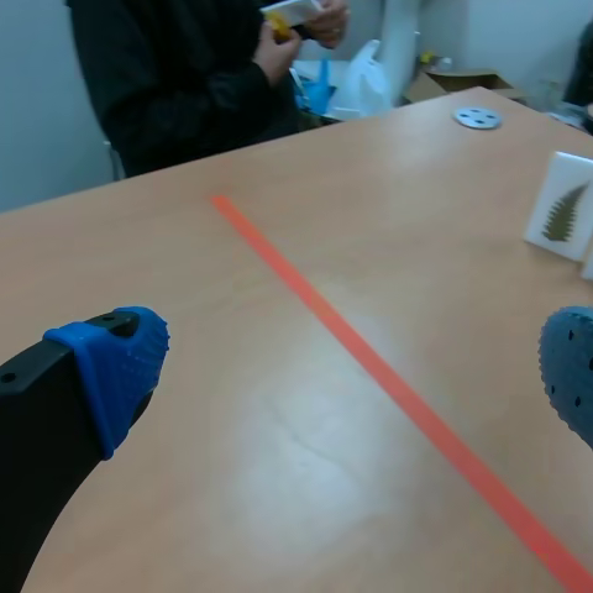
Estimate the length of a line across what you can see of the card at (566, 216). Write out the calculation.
Real size ≈ 10.3 cm
Edges: (552, 251), (589, 160)
Apparent size = √((589 − 552)² + (251 − 160)²) = 98 px
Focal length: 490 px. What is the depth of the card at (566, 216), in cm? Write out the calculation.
Depth = focal length × real size / apparent size = 490 × 10.3 / 98 = 51.5 cm
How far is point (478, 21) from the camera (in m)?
2.113
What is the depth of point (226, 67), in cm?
81.1
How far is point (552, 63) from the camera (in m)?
2.118
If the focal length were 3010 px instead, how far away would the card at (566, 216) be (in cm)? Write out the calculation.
Depth = focal length × real size / apparent size = 3010 × 10.3 / 98 = 316.4 cm
